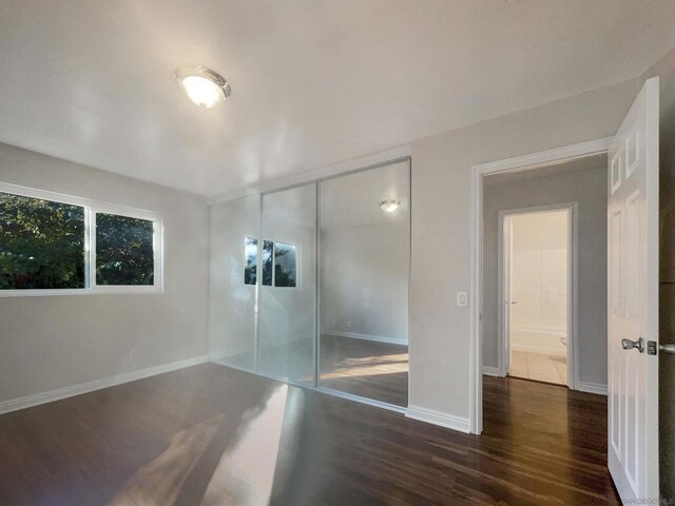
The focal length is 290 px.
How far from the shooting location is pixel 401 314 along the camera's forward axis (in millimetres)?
3064

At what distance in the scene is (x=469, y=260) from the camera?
244cm

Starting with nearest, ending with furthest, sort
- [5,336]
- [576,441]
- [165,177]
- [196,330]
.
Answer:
[576,441], [5,336], [165,177], [196,330]

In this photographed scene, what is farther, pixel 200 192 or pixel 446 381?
pixel 200 192

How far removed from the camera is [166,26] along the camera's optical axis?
4.99ft

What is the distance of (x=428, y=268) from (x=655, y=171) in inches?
61.7

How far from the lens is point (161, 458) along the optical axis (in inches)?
83.0

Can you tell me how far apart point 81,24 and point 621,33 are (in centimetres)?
283

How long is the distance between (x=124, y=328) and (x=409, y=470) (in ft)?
11.9

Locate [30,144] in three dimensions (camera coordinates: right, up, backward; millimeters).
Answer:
(-3003, 1056, -2857)

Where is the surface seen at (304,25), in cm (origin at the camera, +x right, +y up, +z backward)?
(-17, 118, -152)

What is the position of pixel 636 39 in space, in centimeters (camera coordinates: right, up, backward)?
(163, 116, -159)

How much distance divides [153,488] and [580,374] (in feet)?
13.8

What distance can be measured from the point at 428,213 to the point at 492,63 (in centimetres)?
121

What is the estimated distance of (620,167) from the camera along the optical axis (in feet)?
5.75

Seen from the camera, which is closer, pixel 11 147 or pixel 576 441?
pixel 576 441

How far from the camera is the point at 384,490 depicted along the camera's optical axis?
1769 mm

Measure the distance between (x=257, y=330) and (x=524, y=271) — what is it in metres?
5.32

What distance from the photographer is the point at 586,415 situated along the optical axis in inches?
107

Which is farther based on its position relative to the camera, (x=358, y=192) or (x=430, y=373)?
(x=358, y=192)

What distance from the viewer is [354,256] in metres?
3.51

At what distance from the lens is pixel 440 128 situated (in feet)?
8.39

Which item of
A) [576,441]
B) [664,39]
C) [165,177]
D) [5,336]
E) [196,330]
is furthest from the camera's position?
[196,330]
